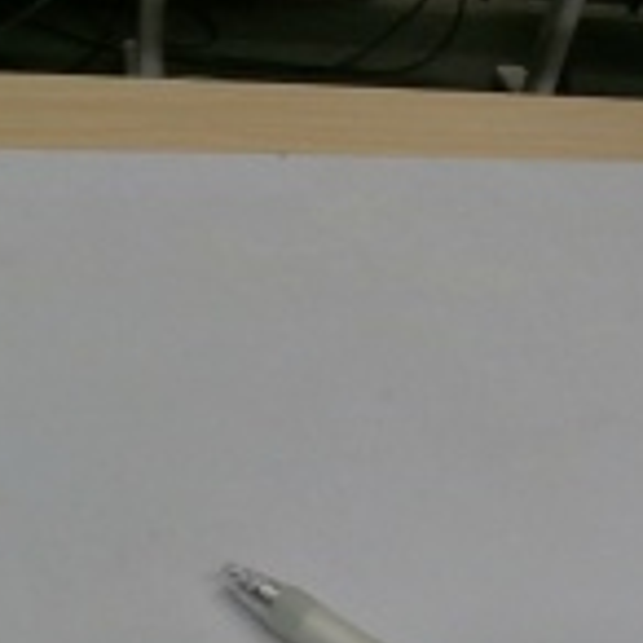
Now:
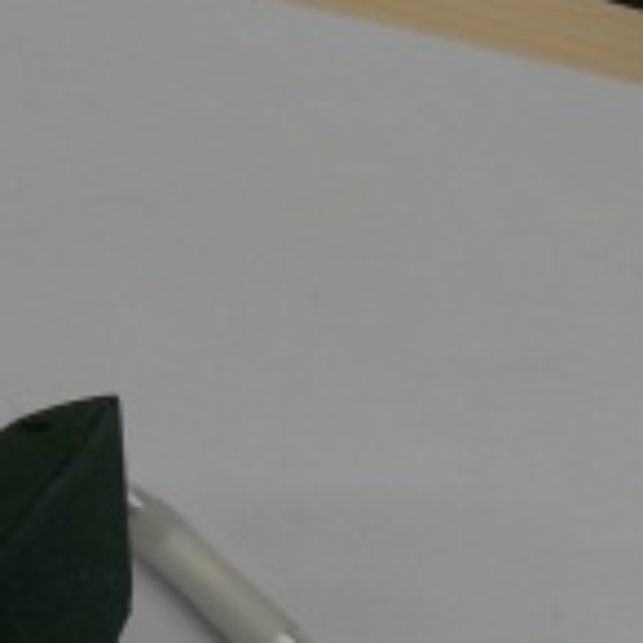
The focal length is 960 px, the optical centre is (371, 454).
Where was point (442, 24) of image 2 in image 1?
[447, 146]
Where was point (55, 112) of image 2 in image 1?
[136, 282]
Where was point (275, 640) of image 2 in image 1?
out of view
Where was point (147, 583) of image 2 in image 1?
out of view
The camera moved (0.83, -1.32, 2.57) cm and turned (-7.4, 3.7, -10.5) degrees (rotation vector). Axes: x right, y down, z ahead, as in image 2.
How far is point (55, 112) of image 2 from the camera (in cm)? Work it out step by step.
In image 1: (136, 282)
Lens distortion: small
Without the rotation = (136, 282) rotated by (7.4, -3.7, 10.5) degrees = (109, 98)
Parallax in x = 109 - 55 = 54 px
Pixels from centre = 109 - 371 = -262 px
Depth = (focal length * move right - pixels from centre * move ahead) / parallax = (960 * 0.83 - (-262) * 2.57) / 54 = (796.8 - (-673.34)) / 54 = 1470.14 / 54 = 27.2 cm
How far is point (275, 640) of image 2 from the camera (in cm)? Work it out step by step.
In image 1: out of view, so can't triangulate
Depth ≈ 19.5 cm
